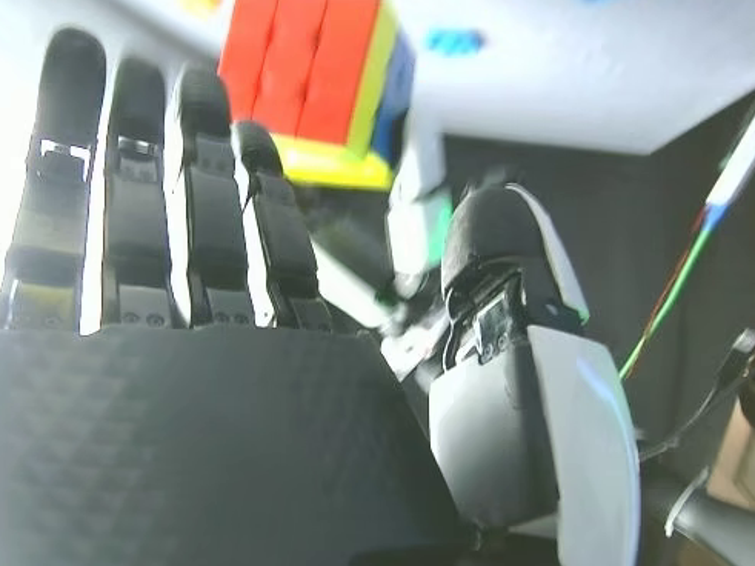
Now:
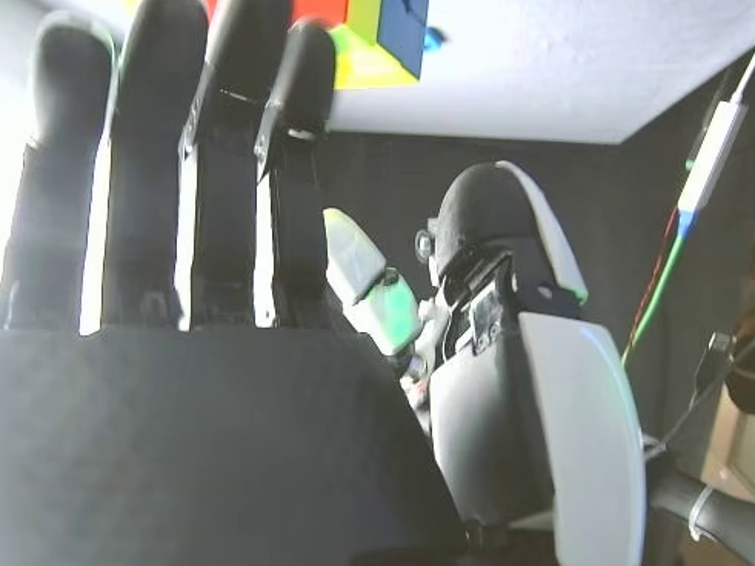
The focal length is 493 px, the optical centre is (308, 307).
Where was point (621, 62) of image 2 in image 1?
[658, 74]
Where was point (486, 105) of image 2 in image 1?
[519, 109]
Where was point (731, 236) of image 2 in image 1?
out of view
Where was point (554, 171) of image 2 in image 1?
[581, 178]
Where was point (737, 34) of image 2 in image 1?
out of view
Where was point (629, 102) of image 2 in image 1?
[663, 114]
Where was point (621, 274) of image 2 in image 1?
[643, 285]
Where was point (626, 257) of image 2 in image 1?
[648, 268]
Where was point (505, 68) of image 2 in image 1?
[541, 74]
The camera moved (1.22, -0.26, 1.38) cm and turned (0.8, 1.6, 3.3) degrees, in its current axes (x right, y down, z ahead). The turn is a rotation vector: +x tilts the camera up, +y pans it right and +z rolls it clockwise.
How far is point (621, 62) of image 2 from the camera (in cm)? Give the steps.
Match in image 1: (658, 74)
Lens distortion: too large to triangulate
Depth by eye ≈ 44.7 cm
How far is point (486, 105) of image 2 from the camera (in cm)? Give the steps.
Match in image 1: (519, 109)
Lens distortion: small
Without the rotation = (519, 109) rotated by (-0.8, -1.6, -3.3) degrees = (490, 108)
Shift in x = 490 − 486 = 4 px, too small to triangulate
Depth by eye ≈ 65.3 cm
